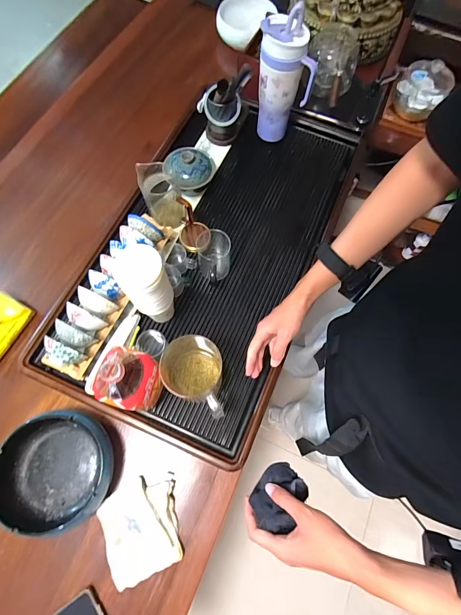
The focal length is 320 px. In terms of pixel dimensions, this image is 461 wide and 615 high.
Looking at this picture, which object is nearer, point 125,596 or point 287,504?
point 287,504

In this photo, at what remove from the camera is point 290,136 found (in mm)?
902

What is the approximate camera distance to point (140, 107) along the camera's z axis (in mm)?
1091

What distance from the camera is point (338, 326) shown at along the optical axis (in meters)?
0.530

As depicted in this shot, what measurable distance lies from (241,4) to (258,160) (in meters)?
0.661

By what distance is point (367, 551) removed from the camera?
34.2cm

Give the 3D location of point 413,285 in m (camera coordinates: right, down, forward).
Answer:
(0.244, -0.029, 0.416)

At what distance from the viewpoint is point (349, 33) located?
879 mm

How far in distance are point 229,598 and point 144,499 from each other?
1173mm

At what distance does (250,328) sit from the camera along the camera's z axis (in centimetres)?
69.3

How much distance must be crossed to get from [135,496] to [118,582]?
128mm

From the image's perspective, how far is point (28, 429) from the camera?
62.9 cm

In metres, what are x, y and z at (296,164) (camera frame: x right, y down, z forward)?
(0.186, -0.399, 0.881)

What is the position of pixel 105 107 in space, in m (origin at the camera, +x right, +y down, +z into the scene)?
(-0.408, -0.655, 1.048)

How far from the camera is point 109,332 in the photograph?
0.640 meters

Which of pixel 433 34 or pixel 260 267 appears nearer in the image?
pixel 260 267

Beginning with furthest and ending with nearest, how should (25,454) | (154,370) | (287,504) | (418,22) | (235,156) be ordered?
(418,22) → (235,156) → (25,454) → (154,370) → (287,504)

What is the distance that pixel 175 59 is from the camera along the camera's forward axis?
1.082 meters

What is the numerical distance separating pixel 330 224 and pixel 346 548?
67.5 cm

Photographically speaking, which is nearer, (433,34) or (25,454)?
(25,454)

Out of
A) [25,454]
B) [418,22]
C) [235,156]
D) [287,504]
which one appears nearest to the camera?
[287,504]

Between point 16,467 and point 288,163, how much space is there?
0.946m

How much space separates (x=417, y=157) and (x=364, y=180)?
1.590m
